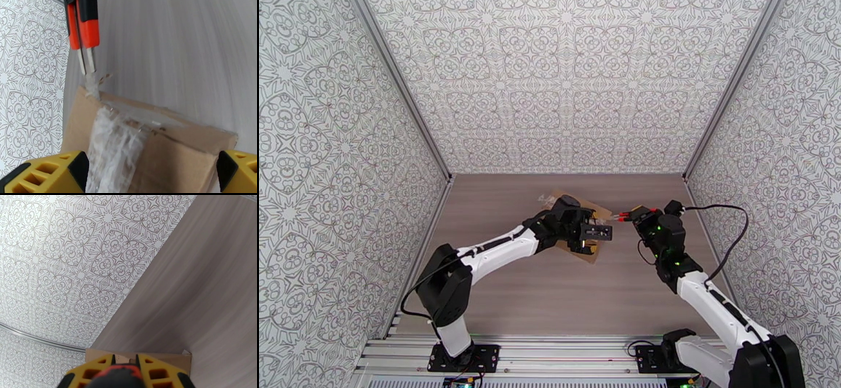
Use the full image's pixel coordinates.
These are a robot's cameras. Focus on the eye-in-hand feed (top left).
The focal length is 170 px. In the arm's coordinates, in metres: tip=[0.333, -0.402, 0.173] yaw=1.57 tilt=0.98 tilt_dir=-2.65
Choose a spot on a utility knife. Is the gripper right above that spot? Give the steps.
Utility knife: pixel (85, 22)
Going straight down, the gripper lands at: (215, 144)
Gap right in the image ≈ -0.030 m
Gap up in the image ≈ 0.088 m
Image right, in the arm's axes = (cos(yaw), sin(yaw)) = (cos(1.57), sin(1.57)) = (0.001, 1.000)
Image up, in the arm's axes = (-sin(yaw), cos(yaw)) = (-1.000, 0.001)
Move = gap right · image right + gap up · image up = -0.030 · (0.001, 1.000) + 0.088 · (-1.000, 0.001) = (-0.088, -0.030) m
Goal = tip + move = (0.333, -0.402) + (-0.088, -0.030) = (0.245, -0.432) m
Distance to move = √((-0.088)² + (-0.030)²) = 0.093 m
Lined up (within 0.02 m)? 0.093 ≥ 0.02, so no
